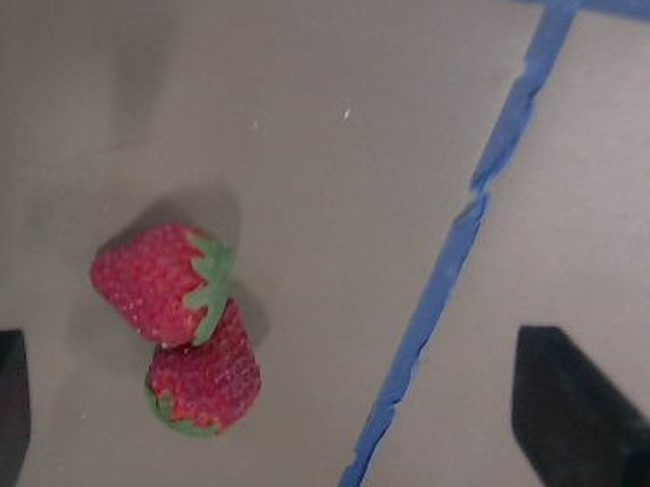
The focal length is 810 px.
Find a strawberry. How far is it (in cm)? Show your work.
Pixel: (163, 276)
Edges: (105, 250), (223, 309)
Span in pixels = √((223 − 105)² + (309 − 250)²) = 132 px
True span ≈ 3.5 cm
Depth = focal length × true span ÷ span in pixels = 810 × 3.5 ÷ 132 = 21.5 cm
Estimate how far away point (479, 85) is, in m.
0.22
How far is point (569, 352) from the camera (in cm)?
13.1
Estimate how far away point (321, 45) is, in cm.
20.6
